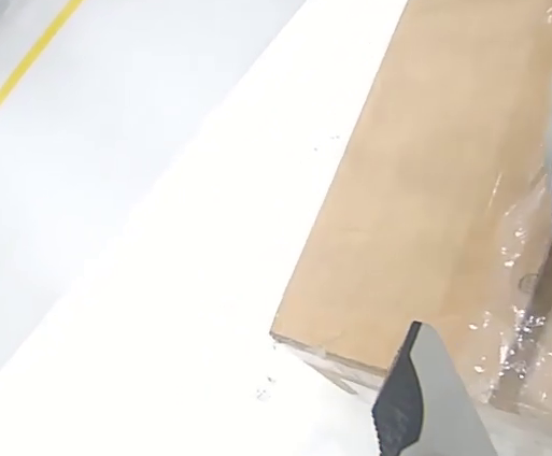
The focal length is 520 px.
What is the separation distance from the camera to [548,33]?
0.325 m

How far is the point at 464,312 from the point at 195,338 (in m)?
0.294

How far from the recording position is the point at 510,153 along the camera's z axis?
30.1cm

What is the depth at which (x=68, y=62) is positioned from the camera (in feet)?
6.506

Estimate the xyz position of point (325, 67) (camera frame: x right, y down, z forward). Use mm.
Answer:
(49, -168, 595)

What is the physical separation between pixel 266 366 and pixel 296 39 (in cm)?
37.1

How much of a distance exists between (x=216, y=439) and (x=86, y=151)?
1.463 metres

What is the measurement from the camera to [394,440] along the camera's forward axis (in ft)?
0.363

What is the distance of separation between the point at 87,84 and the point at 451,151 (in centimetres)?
180.8

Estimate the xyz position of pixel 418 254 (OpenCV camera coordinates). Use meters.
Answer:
(0.072, 0.015, 0.292)

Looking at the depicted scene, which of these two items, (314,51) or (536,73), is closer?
(536,73)

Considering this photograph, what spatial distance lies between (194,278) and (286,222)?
0.356 ft

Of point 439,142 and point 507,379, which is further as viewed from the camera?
point 439,142

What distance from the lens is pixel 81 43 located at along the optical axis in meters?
2.012

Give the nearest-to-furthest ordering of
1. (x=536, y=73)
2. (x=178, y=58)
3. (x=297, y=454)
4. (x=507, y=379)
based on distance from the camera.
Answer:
1. (x=507, y=379)
2. (x=536, y=73)
3. (x=297, y=454)
4. (x=178, y=58)

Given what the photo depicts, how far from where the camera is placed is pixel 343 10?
62.0 cm

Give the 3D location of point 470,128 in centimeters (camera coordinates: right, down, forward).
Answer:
(10.2, -5.2, 31.6)

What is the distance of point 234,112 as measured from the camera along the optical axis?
61.2cm

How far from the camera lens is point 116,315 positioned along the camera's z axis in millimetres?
547

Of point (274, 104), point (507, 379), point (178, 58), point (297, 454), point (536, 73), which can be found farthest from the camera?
point (178, 58)

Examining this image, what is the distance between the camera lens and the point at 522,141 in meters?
0.302

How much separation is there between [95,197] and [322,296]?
142.5 cm

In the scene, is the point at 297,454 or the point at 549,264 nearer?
the point at 549,264
